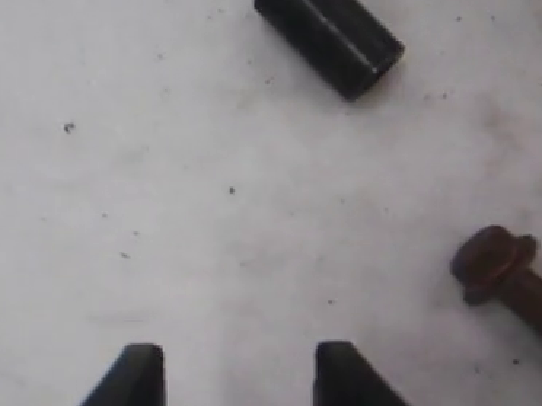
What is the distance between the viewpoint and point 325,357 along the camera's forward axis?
0.359 ft

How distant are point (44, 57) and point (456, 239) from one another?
0.113m

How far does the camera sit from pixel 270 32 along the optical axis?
0.177 meters

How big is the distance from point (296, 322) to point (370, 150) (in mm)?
46

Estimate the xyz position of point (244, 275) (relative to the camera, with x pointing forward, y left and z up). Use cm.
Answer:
(17.6, 0.7, -1.8)

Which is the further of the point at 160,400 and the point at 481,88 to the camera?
the point at 481,88

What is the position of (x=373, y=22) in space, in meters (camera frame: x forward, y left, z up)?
(0.163, -0.023, 0.041)

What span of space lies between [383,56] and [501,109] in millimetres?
33

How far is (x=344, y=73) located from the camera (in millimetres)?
161

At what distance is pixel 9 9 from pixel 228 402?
116 mm

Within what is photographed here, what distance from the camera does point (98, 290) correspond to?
0.179 metres

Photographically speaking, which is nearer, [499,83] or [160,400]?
[160,400]

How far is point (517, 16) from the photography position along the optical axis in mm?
172

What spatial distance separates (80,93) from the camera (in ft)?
0.594

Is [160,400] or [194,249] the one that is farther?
[194,249]

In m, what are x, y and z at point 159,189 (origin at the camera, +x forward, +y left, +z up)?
(0.179, 0.028, 0.003)

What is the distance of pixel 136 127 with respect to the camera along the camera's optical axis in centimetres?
18.0

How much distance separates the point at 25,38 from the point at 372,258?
105mm

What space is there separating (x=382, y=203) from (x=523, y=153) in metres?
0.035

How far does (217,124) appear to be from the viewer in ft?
0.583

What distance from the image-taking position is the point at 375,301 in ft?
0.568
